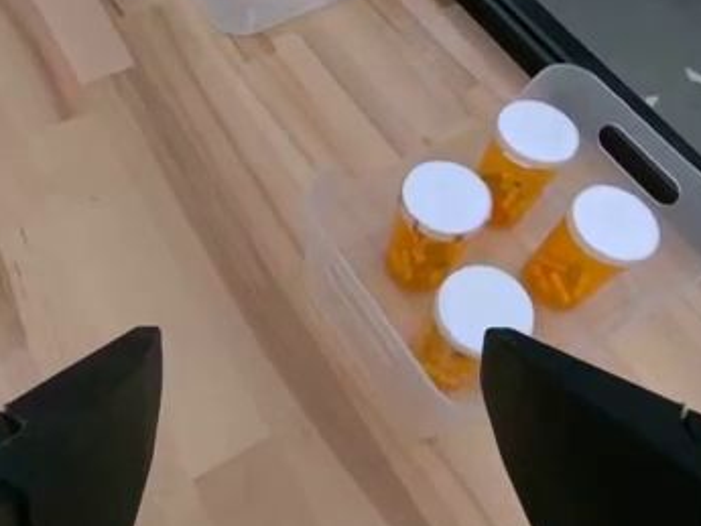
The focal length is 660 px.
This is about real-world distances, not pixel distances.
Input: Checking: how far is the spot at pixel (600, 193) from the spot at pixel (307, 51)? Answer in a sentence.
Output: In the real scene, the spot at pixel (600, 193) and the spot at pixel (307, 51) are separated by 231mm, point to point.
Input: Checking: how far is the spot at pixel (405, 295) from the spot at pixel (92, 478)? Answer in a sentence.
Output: In the real scene, the spot at pixel (405, 295) and the spot at pixel (92, 478) are separated by 327mm, point to point.
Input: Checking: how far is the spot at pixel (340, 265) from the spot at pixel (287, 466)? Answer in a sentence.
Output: In the real scene, the spot at pixel (340, 265) and the spot at pixel (287, 466) are separated by 108mm, point to point.
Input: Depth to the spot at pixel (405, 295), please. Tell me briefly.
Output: The depth of the spot at pixel (405, 295) is 393mm.
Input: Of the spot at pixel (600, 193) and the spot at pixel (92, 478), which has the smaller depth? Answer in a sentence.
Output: When the spot at pixel (600, 193) and the spot at pixel (92, 478) are compared by distance to the camera, the closer is the spot at pixel (92, 478).
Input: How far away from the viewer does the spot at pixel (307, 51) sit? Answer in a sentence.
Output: The camera sees the spot at pixel (307, 51) at a depth of 477mm.
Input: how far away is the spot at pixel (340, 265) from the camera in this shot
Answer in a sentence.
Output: The camera is separated from the spot at pixel (340, 265) by 312mm.
